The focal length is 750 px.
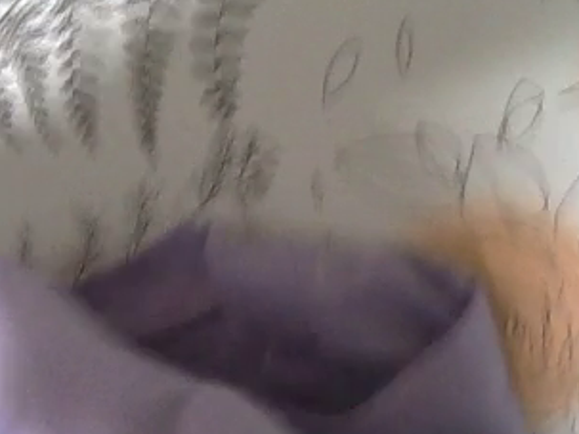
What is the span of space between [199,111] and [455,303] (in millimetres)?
68

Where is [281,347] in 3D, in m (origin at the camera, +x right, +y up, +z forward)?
(-0.002, -0.030, 0.169)

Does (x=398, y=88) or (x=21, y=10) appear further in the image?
(x=21, y=10)

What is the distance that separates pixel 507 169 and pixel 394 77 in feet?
0.087

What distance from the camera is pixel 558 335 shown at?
144 mm

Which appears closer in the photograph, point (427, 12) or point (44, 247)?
point (427, 12)

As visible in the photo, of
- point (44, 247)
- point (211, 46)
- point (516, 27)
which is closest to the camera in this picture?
point (516, 27)

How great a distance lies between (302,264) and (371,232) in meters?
0.018

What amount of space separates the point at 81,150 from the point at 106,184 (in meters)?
0.011

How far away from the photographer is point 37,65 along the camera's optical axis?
0.600 ft

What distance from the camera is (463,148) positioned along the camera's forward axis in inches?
5.61

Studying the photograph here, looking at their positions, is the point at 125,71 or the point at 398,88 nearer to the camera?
the point at 398,88

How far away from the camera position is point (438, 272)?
5.93 inches

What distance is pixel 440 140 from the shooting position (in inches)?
5.67

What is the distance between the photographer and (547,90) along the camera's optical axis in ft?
0.438

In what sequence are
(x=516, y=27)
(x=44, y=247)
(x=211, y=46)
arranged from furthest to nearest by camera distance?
(x=44, y=247) → (x=211, y=46) → (x=516, y=27)

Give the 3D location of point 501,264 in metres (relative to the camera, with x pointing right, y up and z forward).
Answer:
(0.040, -0.009, 0.145)

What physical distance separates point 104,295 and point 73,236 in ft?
0.059

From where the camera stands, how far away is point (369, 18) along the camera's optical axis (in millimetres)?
144

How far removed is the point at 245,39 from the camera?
0.512 feet

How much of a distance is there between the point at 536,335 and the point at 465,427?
2.2cm

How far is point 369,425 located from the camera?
0.487 ft

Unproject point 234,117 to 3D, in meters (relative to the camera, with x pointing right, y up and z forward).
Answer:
(-0.012, 0.021, 0.162)
